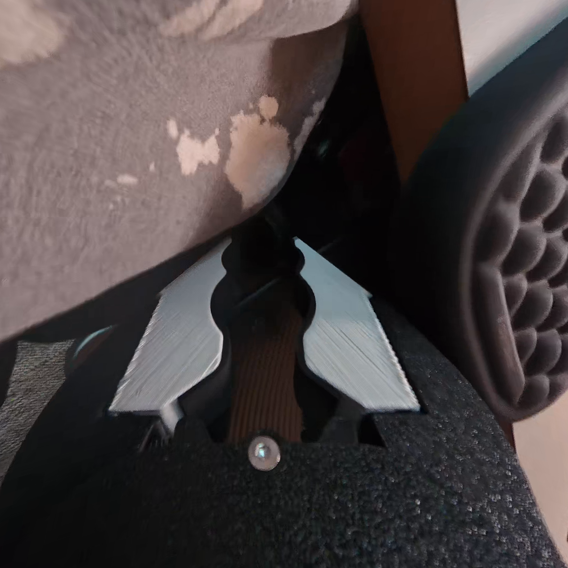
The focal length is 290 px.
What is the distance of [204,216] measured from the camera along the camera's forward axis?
9.1 cm

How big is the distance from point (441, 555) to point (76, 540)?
52 mm

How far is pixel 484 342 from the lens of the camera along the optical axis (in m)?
0.09

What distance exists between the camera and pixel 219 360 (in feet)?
0.24

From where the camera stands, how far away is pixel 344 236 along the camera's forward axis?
15.7cm

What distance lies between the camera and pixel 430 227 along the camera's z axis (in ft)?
0.27

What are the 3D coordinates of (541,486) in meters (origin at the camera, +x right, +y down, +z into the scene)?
(0.155, 0.122, 0.195)

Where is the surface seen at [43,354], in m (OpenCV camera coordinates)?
(-0.537, 0.154, 0.623)

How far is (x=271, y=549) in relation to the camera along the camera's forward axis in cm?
4.4

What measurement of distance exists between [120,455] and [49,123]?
6.1cm

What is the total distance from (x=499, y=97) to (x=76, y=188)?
11.0 centimetres

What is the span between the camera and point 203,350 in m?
0.08

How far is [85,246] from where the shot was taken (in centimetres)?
6.3

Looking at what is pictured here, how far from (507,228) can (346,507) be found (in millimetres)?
76

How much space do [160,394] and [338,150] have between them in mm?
133

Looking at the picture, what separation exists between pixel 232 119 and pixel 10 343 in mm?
78

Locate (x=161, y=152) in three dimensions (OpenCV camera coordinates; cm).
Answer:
(-2.9, -3.2, 6.6)

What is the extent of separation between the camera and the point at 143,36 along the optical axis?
0.05m
